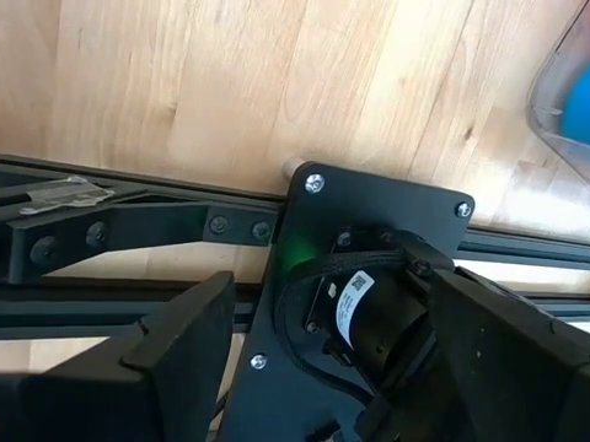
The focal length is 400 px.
[request] How much further from the camera does the surface at (272, 376) appear to be than the surface at (531, 410)?
[reply] 16.5 cm
[request] What depth does the camera see the surface at (49, 79) at?
[reply] 15.1 cm
[request] Is the surface at (79, 379) more than 8 cm from where the picture was taken? Yes or no?
[reply] No
[request] How far away from the viewer does the surface at (425, 129) sit?
[reply] 23.4 cm
